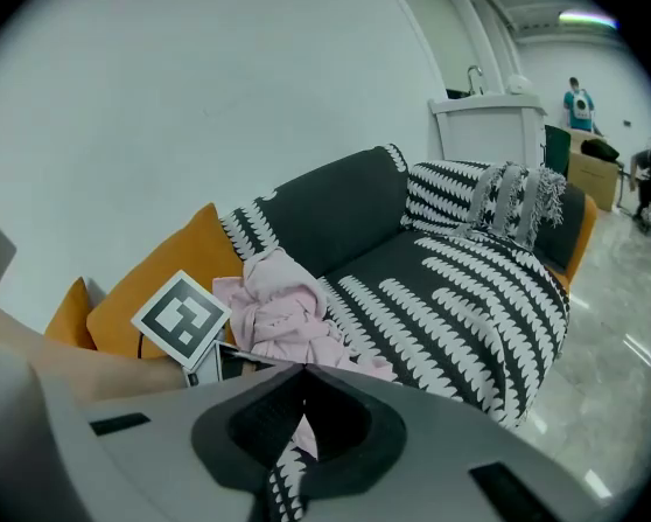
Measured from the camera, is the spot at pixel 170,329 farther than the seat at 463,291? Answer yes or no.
no
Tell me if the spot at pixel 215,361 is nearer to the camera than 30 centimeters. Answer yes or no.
yes
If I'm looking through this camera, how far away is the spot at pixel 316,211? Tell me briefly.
The spot at pixel 316,211 sits about 48.0 centimeters away.
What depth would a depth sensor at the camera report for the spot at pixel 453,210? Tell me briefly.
It's roughly 46.4 centimeters from the lens.
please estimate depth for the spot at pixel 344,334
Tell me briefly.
I'd estimate 32.0 centimeters.
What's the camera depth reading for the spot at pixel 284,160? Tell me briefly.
Around 47.3 centimeters.
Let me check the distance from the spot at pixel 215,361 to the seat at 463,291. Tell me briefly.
Just about 39.7 centimeters.
